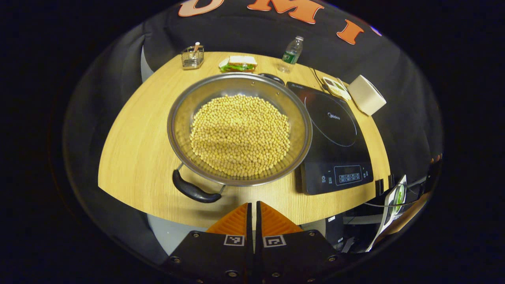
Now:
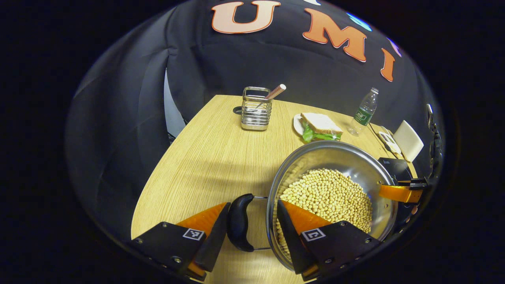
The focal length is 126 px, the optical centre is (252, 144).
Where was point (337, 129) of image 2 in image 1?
[250, 62]
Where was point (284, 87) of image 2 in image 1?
[199, 42]
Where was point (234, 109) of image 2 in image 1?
[185, 61]
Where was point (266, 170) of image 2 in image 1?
[186, 87]
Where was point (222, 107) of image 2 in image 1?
[177, 61]
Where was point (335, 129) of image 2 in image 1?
[248, 62]
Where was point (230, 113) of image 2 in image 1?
[181, 64]
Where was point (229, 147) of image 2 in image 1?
[171, 80]
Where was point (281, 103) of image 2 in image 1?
[224, 54]
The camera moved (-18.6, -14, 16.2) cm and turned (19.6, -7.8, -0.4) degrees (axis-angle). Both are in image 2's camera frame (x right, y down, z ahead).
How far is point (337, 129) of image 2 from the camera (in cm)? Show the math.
Match in image 1: (250, 62)
Lens distortion: too large to triangulate
Estimated depth ≈ 29.4 cm
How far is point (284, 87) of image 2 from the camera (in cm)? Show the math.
Match in image 1: (199, 42)
Lens distortion: too large to triangulate
Estimated depth ≈ 21.6 cm
